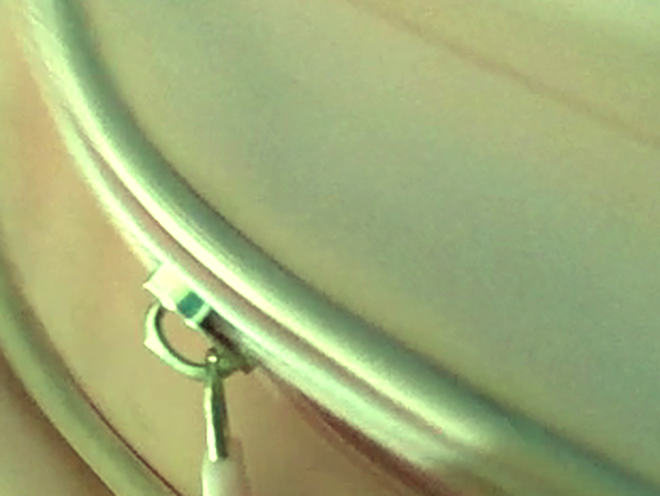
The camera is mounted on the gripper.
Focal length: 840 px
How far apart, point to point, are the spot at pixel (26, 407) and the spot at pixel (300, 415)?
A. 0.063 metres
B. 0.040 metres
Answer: B
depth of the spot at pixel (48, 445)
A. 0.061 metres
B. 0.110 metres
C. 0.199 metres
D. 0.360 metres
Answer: B
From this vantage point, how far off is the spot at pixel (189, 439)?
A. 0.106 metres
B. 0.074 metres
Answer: A
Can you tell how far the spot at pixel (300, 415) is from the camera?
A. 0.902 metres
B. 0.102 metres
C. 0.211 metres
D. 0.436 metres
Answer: B
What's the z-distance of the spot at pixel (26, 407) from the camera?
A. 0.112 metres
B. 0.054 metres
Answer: A
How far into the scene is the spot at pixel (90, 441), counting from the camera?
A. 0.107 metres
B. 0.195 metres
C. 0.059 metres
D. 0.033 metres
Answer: A
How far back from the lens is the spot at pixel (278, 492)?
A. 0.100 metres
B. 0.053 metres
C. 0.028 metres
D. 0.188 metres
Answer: A
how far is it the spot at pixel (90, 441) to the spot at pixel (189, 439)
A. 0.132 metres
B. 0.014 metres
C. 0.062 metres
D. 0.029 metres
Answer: B
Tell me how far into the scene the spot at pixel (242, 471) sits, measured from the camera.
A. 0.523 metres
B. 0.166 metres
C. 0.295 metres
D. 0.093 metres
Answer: D
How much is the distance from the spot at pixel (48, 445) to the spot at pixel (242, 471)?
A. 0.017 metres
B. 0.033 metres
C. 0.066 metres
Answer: B
